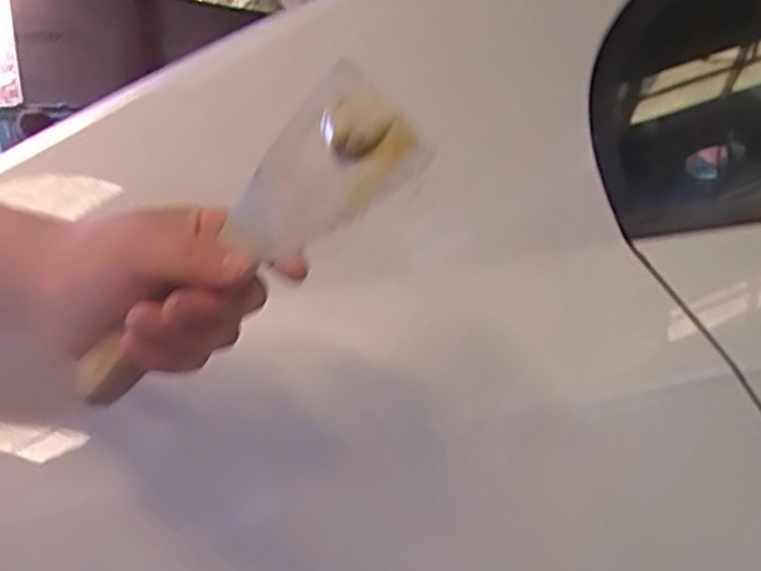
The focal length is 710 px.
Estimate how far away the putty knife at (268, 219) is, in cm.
33.0
